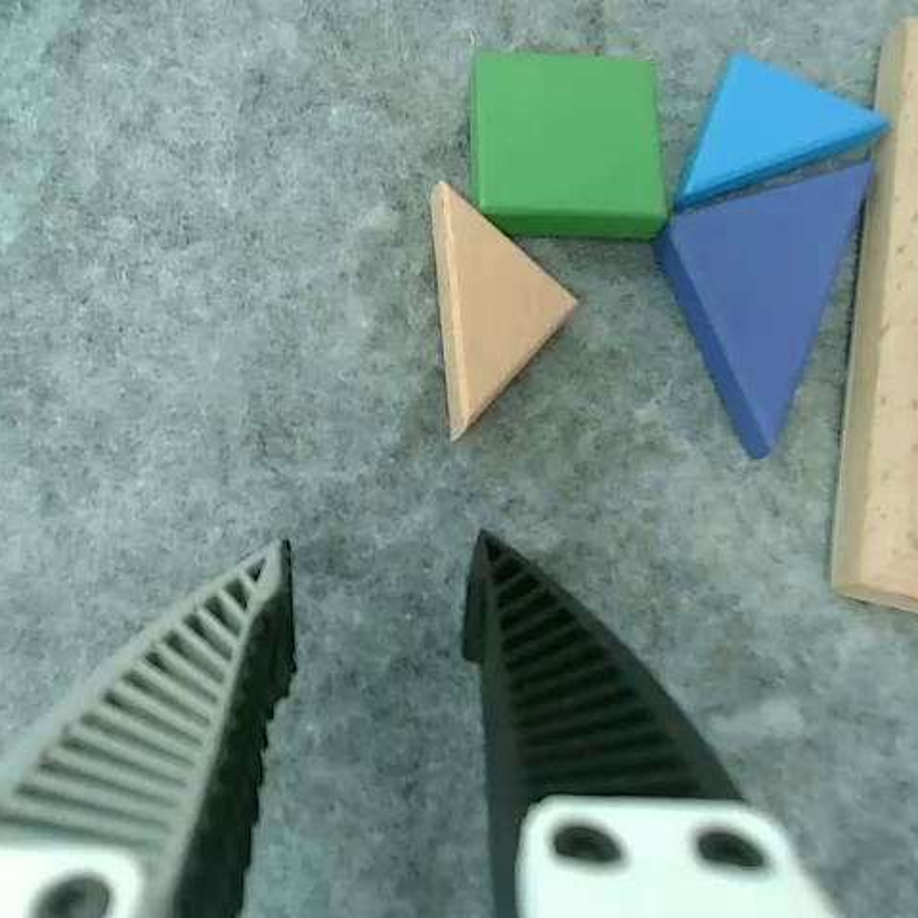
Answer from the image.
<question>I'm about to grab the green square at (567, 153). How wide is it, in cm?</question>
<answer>3.5 cm.</answer>
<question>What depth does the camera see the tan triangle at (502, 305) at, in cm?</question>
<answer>15.3 cm.</answer>
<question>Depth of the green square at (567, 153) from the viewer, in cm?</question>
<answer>16.1 cm.</answer>
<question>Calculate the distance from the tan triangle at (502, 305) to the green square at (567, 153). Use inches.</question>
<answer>1.3 in.</answer>
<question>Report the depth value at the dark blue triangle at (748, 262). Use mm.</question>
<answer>162 mm.</answer>
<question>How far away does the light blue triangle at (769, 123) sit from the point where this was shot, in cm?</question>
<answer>16.8 cm.</answer>
